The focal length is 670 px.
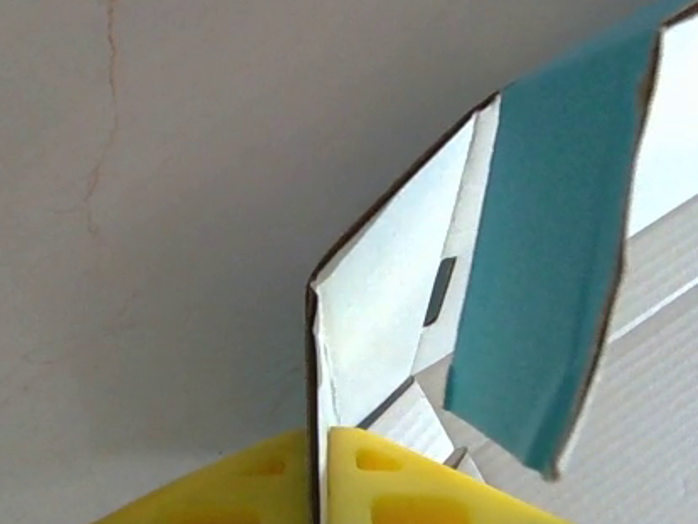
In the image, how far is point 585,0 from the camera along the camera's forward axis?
20.2 cm

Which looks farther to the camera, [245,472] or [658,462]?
[658,462]

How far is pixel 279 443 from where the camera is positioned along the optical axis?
0.286 ft

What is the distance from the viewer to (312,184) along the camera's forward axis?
0.600ft

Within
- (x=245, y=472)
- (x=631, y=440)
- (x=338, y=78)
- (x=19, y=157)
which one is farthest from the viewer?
(x=631, y=440)

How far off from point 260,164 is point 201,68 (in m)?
0.030

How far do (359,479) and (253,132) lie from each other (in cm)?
12.0

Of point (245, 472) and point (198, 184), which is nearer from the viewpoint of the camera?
point (245, 472)

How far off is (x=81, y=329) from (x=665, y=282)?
0.568 feet

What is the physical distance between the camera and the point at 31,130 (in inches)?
6.44

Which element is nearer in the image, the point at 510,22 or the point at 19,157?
the point at 19,157

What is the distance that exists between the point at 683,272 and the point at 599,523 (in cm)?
8.1

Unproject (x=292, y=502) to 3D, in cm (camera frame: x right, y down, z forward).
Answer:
(-0.6, 2.6, 7.3)

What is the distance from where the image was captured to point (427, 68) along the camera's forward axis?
190 mm

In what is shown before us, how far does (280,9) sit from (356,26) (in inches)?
0.87

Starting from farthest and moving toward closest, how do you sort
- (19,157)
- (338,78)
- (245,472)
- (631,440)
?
1. (631,440)
2. (338,78)
3. (19,157)
4. (245,472)

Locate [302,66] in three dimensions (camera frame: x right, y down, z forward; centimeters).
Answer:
(-1.3, -5.4, 18.1)

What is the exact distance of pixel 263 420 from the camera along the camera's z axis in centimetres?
18.2

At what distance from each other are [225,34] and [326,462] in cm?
13.1

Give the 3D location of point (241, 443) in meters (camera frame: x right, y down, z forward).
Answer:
(-0.029, 0.049, 0.180)

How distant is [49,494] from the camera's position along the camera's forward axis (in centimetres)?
16.8

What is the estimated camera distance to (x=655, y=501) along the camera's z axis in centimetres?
21.3

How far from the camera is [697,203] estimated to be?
213 mm
